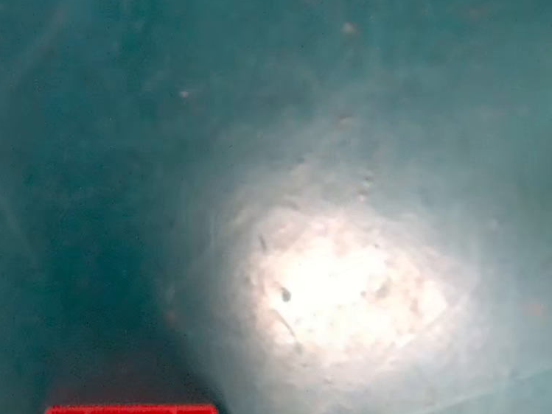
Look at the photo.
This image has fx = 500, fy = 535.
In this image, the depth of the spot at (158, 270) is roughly 3 inches.
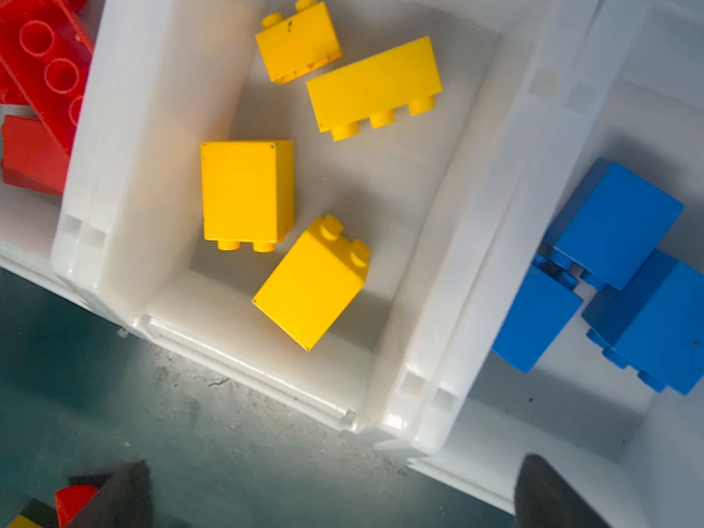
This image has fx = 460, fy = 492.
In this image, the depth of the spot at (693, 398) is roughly 8 inches.
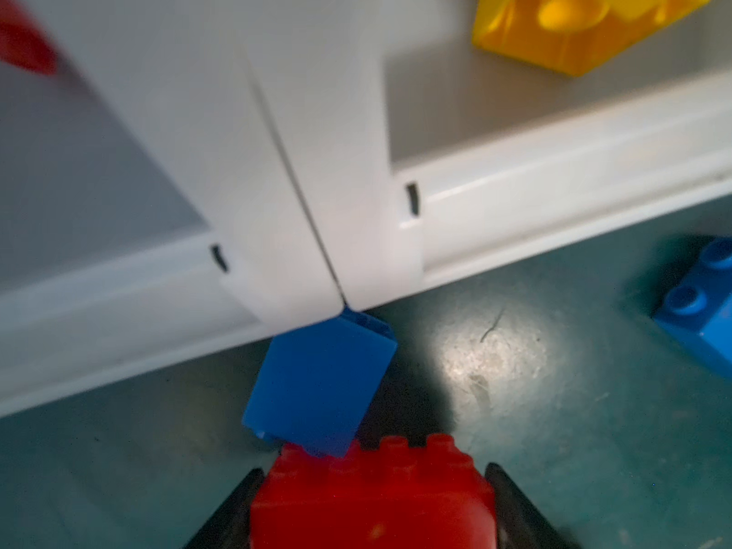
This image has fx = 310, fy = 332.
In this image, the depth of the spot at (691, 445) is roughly 4 inches.
